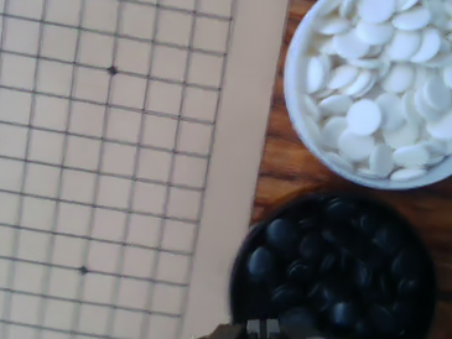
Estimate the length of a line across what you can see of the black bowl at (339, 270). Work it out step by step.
Physical size ≈ 12.1 cm
Edges: (242, 247), (436, 287)
Size in the image = √((436 - 242)² + (287 - 247)²) = 198 px
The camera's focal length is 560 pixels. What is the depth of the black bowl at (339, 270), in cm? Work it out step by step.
Distance = focal length × physical size / size in the image = 560 × 12.1 / 198 = 34.2 cm
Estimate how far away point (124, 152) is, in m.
0.369
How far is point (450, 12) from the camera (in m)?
0.326
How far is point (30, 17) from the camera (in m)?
0.355
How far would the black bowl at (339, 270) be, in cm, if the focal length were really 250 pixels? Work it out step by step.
Distance = focal length × physical size / size in the image = 250 × 12.1 / 198 = 15.3 cm
